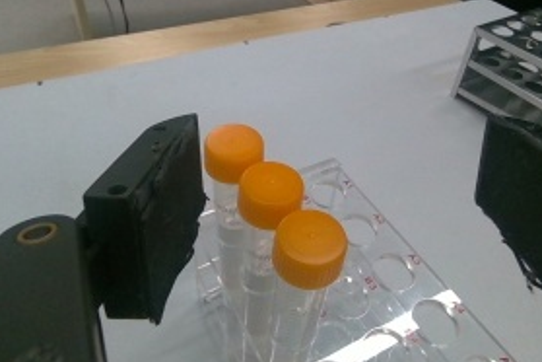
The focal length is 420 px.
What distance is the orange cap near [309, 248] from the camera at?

Approximately 11.6 cm.

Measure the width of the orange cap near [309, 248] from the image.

Approximately 2.0 cm.

